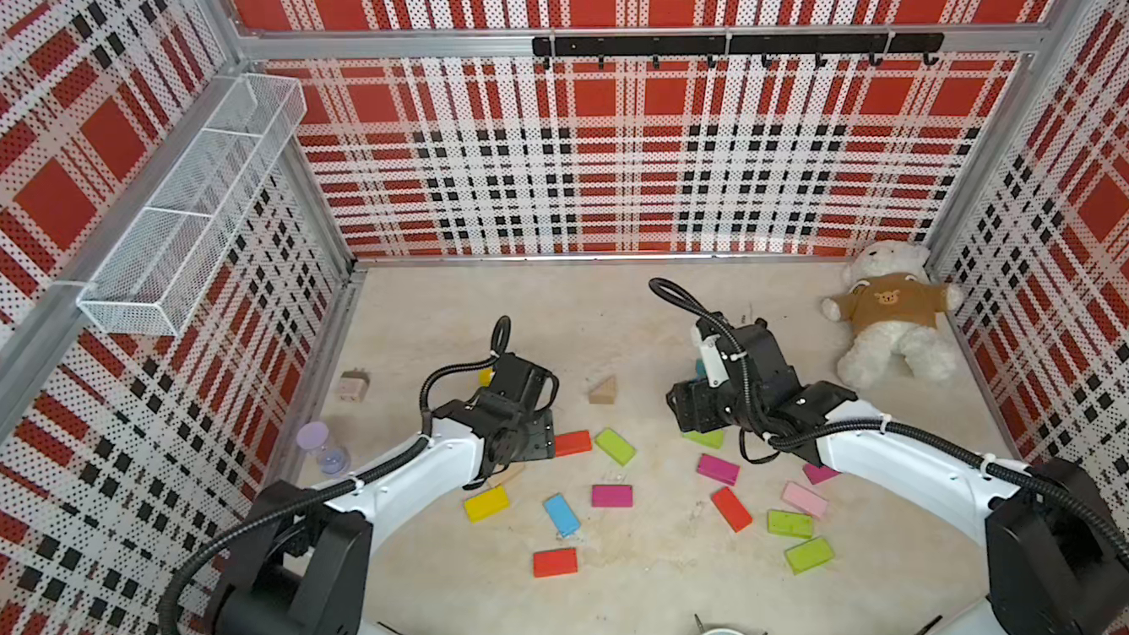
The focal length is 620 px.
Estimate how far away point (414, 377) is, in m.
1.061
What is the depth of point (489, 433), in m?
0.637
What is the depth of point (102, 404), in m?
0.687
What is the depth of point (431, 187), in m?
1.154
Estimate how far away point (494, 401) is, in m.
0.713
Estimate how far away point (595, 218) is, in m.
1.243
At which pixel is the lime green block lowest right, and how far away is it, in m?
(809, 553), 0.866 m
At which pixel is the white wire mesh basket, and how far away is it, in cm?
(147, 286), 69.3 cm
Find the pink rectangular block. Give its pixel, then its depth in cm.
(797, 496), 91.6 cm
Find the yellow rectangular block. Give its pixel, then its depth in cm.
(486, 502), 91.4 cm
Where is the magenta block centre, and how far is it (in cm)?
(601, 496), 91.9 cm
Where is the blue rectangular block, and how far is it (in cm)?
(564, 518), 90.3 cm
